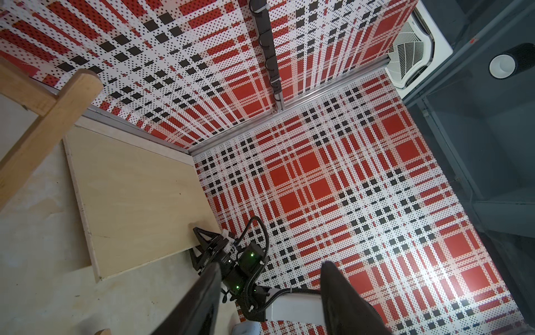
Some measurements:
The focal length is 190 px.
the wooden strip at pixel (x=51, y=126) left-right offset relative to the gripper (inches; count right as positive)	-7.8
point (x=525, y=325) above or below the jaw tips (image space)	below
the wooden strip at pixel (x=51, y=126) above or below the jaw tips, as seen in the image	above
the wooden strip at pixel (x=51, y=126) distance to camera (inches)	6.7
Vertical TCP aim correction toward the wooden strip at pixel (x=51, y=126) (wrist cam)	up
